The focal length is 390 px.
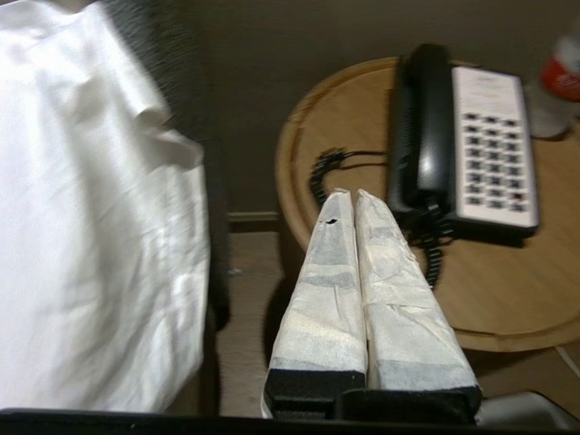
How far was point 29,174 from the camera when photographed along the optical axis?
269mm

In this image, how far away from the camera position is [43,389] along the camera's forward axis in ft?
0.810

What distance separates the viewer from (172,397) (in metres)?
0.321

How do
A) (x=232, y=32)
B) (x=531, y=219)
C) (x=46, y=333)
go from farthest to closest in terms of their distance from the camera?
1. (x=232, y=32)
2. (x=531, y=219)
3. (x=46, y=333)

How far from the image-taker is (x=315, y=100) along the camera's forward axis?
45.9 cm

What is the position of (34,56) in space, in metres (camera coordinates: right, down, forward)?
(-0.191, -0.121, 0.307)

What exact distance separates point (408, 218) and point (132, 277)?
243 millimetres

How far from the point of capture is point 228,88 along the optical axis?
0.640 metres

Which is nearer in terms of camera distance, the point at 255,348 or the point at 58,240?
the point at 58,240

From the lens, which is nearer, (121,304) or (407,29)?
(121,304)

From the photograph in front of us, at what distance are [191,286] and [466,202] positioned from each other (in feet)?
0.863

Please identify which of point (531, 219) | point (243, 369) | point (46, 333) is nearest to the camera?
point (46, 333)

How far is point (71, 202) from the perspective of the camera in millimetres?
272

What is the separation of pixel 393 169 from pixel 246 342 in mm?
656

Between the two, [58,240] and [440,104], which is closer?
[58,240]

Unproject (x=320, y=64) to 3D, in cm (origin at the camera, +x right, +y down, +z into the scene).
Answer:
(4.9, -24.0, 62.0)

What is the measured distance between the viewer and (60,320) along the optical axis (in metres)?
0.261

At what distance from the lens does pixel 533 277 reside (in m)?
0.365

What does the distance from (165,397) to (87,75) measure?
25.2 cm

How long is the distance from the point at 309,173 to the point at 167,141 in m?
0.150

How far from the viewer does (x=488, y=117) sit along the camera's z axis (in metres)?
0.402

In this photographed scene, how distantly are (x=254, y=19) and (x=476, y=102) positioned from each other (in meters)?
0.322

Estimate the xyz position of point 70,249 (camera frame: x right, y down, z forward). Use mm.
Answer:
(-144, 21, 268)
